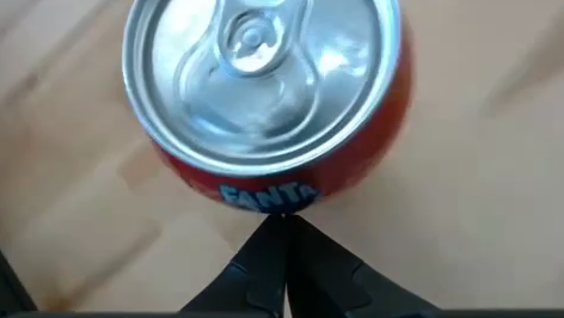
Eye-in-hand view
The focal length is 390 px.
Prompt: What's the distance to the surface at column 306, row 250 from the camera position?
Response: 8.2 cm

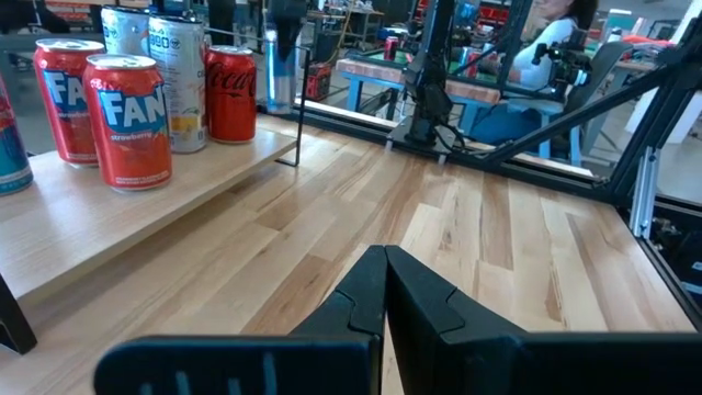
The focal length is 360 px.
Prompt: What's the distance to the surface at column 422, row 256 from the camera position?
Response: 41.1 cm

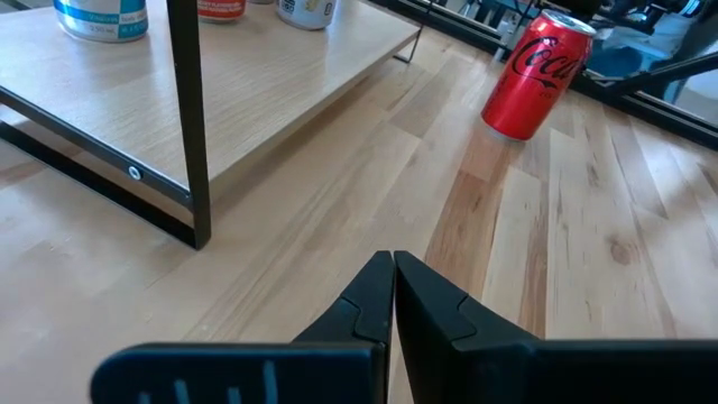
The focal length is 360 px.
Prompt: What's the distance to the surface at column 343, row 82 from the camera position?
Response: 29.7 cm

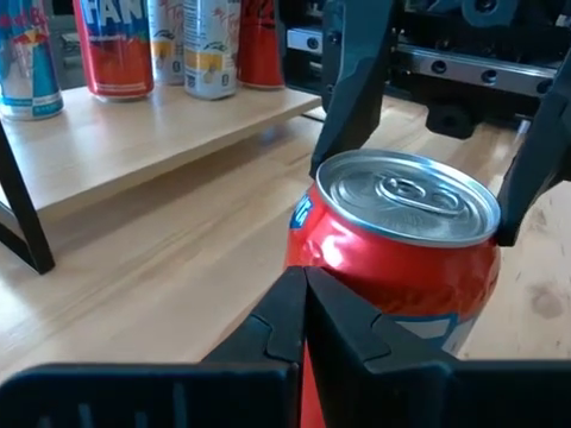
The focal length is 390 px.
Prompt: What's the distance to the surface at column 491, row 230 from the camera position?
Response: 10.2 cm

